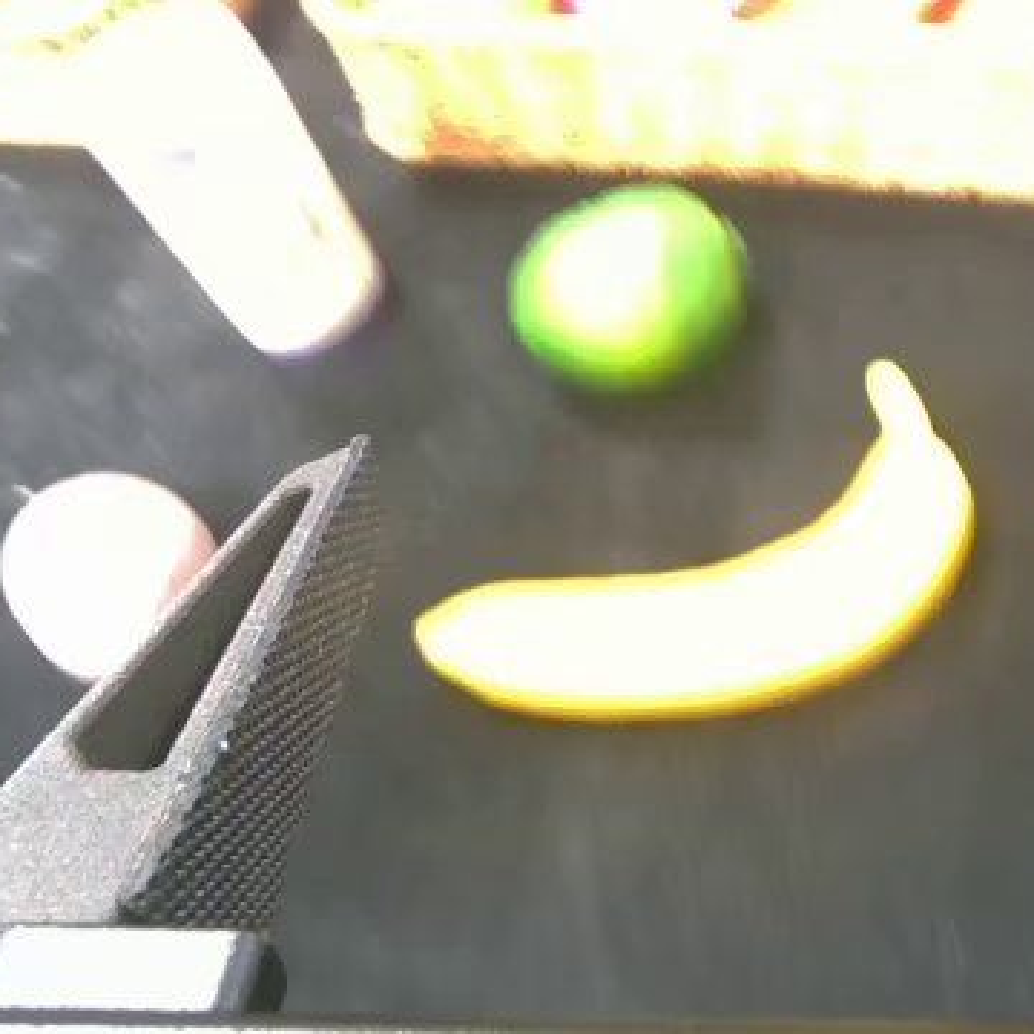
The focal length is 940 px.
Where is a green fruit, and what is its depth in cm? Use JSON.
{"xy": [627, 291], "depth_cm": 30.5}
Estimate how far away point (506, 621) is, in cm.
29.3
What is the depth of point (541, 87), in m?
0.369
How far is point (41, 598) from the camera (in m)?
0.301
